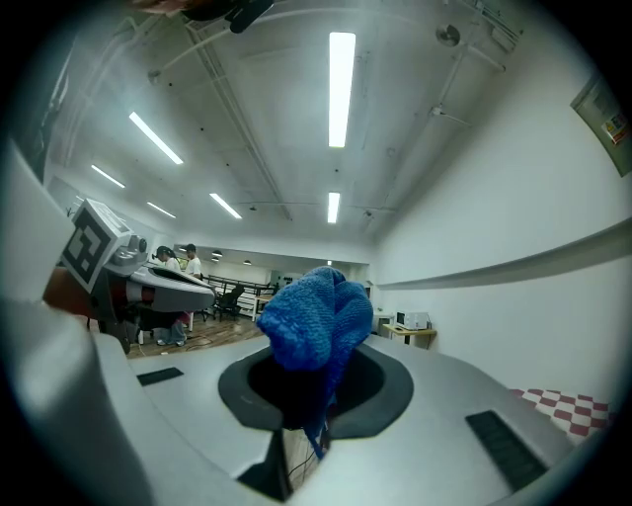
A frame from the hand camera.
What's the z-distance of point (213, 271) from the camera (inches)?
218.0 inches
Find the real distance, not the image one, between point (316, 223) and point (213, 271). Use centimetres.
477.2 centimetres
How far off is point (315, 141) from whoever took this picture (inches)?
79.7 inches
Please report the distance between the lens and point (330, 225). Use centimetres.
467.2 centimetres
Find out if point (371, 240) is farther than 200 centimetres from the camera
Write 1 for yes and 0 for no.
1
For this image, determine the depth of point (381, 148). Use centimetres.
189.5 centimetres
